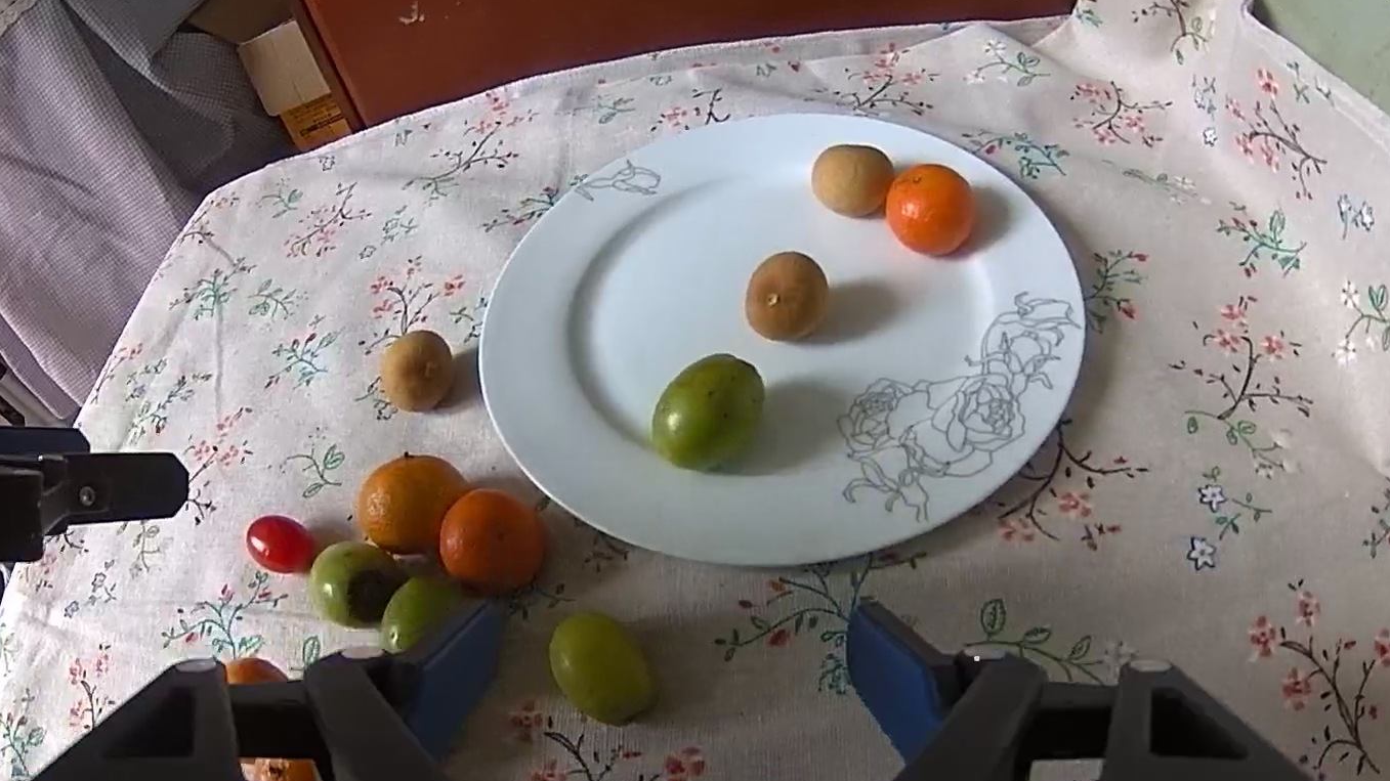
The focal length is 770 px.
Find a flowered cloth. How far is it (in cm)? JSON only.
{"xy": [1263, 493], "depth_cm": 17.4}
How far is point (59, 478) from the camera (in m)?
0.145
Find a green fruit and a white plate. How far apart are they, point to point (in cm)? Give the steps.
Green fruit: at (706, 416), depth ≈ 20.7 cm
White plate: at (938, 370), depth ≈ 22.8 cm
Gap in the image plane ≈ 7.6 cm
Depth gap = 22.8 - 20.7 = 2.1 cm
Straight-line distance = √(gap in the image plane² + depth gap²) = √(7.6² + 2.1²) = 7.9 cm
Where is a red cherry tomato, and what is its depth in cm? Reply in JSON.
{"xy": [279, 540], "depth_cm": 23.2}
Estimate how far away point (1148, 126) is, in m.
0.281
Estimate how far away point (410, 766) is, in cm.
6.7
